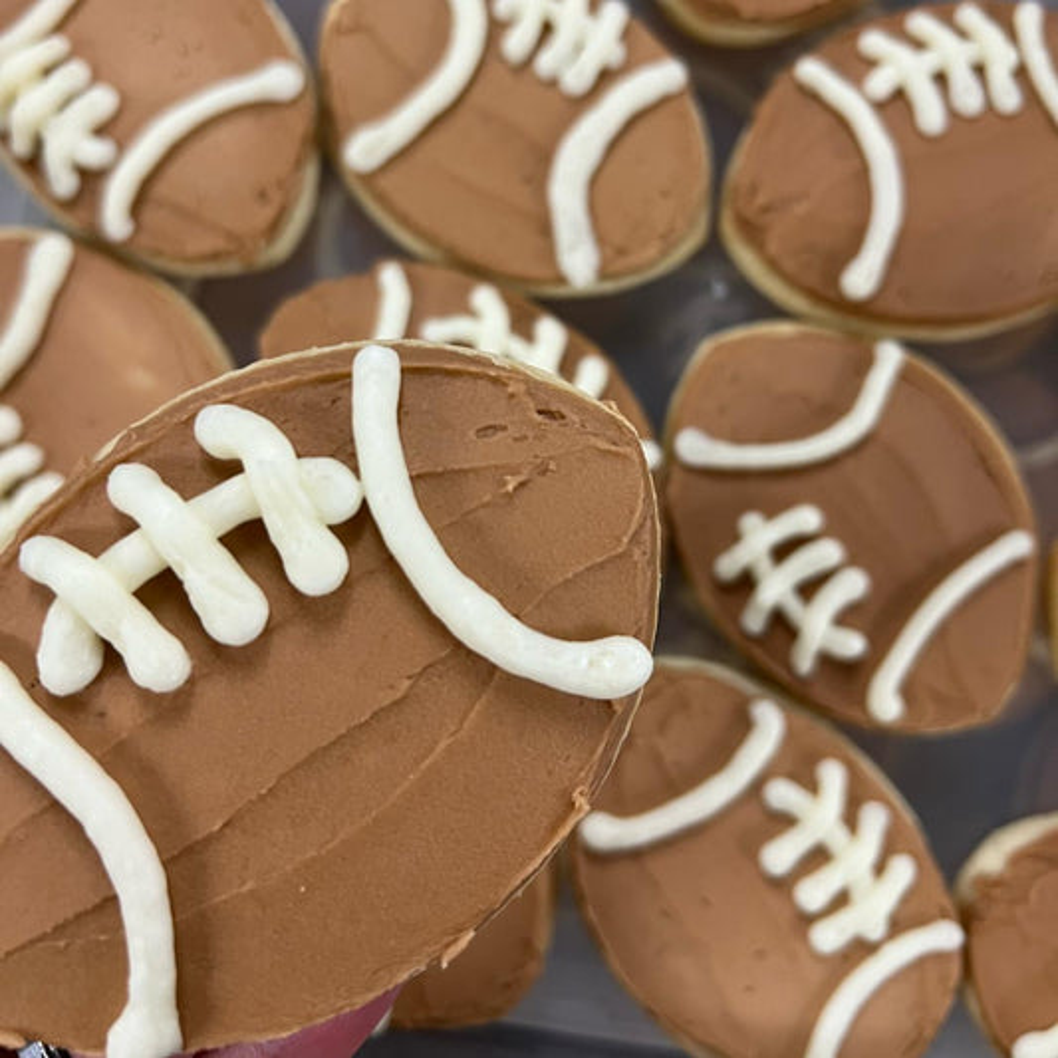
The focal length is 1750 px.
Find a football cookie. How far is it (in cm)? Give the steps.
Position in the image: (852, 527)
Edges: (709, 340), (995, 713)
Span in the image = sqrt((995 - 709)^2 + (713 - 340)^2) = 470 px
Physical span ≈ 8.8 cm
Depth = focal length * physical span / span in the image = 1750 * 8.8 / 470 = 32.8 cm
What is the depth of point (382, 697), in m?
0.219
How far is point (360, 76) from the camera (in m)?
0.329
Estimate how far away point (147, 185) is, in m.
0.320
